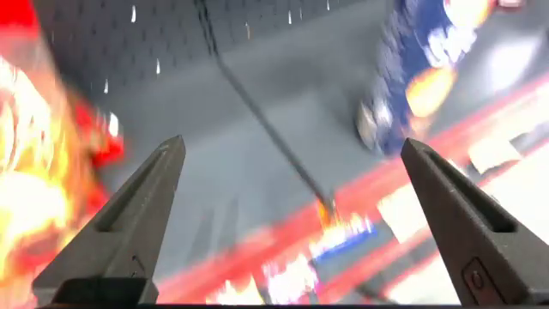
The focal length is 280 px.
Say the depth of the spot at (216, 33). Use cm. Round it. Write numbers in words. Forty-two centimetres.
In this picture, how far from the camera is the spot at (527, 67), in cm? Round it. Write numbers in words. Thirty-five centimetres.
The spot at (301, 33) is less than 20 centimetres from camera, true? Return a boolean. False
Let me know the depth of the spot at (129, 99). Use cm. Round it. Write numbers in words. Forty centimetres.
Q: distance between the spot at (301, 33) and the spot at (204, 88), in cm? Round it. Write numbers in words. Nineteen centimetres.
Please report the distance between the lens and the spot at (42, 24). Use cm. Round it. Write numbers in words. Thirty-three centimetres.
Report the depth value at the spot at (204, 88). Use cm. Round it. Write numbers in words. Thirty-nine centimetres.
How far does the camera sit from the spot at (179, 106), in cm? Round it. Write numbers in words. Thirty-seven centimetres.
